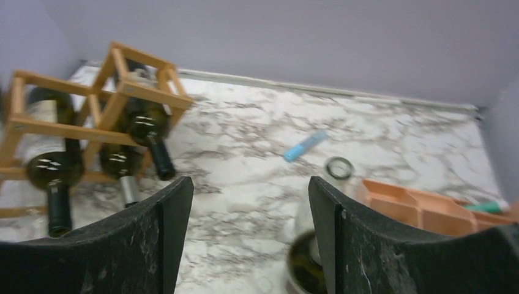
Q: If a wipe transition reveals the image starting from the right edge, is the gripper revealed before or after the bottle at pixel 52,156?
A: Before.
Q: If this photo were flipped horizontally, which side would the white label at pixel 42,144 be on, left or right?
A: Right.
